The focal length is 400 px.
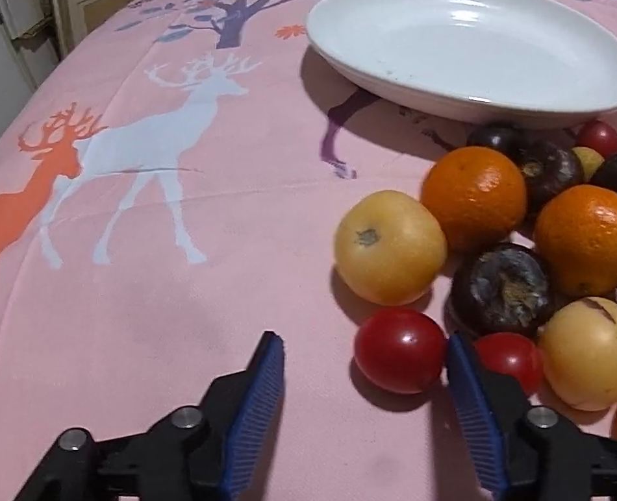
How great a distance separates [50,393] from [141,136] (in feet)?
0.583

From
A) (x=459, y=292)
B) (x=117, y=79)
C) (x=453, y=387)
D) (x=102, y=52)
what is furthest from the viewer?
(x=102, y=52)

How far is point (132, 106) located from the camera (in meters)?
0.282

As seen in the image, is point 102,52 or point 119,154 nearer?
point 119,154

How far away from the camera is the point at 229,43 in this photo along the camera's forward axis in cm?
33.6

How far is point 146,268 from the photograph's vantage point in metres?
0.180

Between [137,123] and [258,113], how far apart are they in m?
0.094

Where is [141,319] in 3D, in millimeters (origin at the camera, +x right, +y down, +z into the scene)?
(-73, 30, 162)

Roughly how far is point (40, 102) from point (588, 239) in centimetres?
46.2

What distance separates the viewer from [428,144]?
211 mm

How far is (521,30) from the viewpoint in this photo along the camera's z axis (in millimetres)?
285

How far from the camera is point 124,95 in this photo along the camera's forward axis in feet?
0.970

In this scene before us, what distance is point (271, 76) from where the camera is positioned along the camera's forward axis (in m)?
0.281

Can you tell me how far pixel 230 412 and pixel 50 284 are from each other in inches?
6.01

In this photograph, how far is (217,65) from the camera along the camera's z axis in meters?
0.309

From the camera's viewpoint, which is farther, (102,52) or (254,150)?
(102,52)

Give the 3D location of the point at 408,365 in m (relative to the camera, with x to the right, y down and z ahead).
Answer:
(0.030, 0.035, 0.115)

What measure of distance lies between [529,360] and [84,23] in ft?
5.365

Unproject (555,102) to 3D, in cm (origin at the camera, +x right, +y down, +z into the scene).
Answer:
(15.9, -9.8, 21.2)

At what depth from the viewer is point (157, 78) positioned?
1.009 ft

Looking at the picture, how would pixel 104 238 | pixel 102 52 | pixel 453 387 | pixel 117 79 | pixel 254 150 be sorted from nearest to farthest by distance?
1. pixel 453 387
2. pixel 104 238
3. pixel 254 150
4. pixel 117 79
5. pixel 102 52
